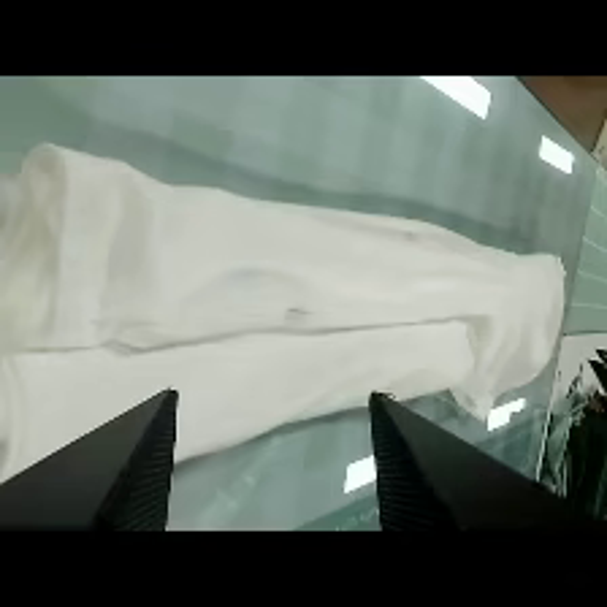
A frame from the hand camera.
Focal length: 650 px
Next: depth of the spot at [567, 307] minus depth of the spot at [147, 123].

It's 600 millimeters deeper.

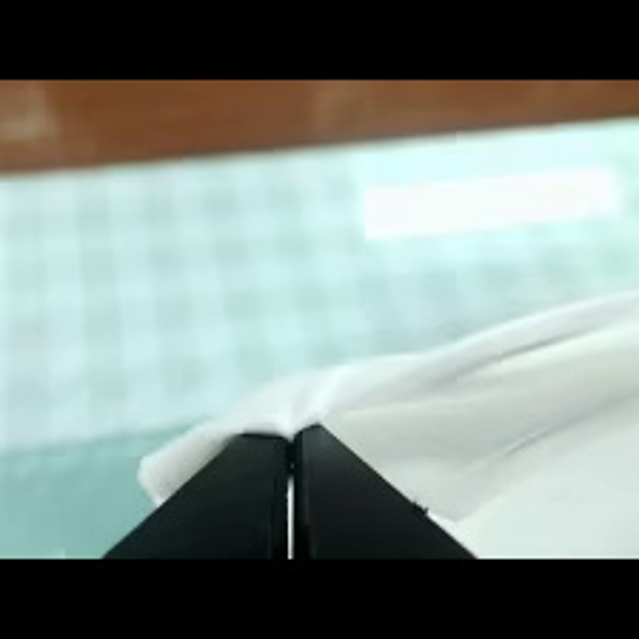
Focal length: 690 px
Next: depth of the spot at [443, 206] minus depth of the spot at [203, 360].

It's 128 millimeters deeper.

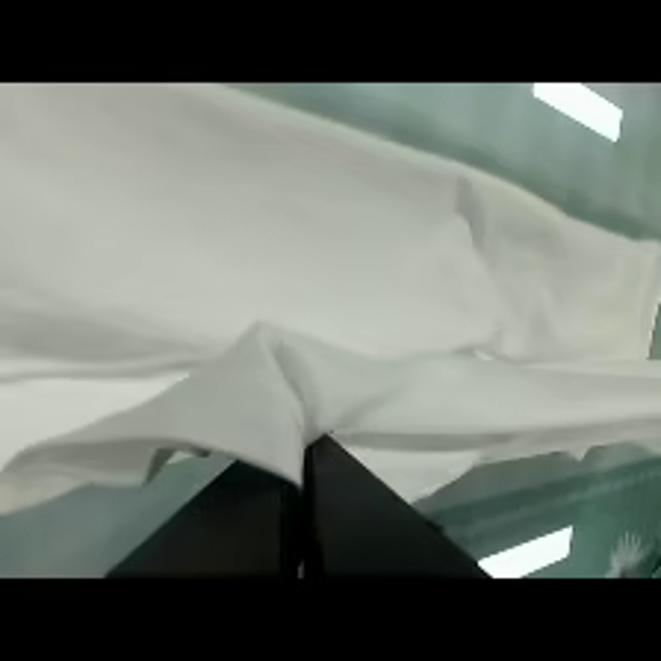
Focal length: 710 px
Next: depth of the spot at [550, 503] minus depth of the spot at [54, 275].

It's 321 millimeters deeper.

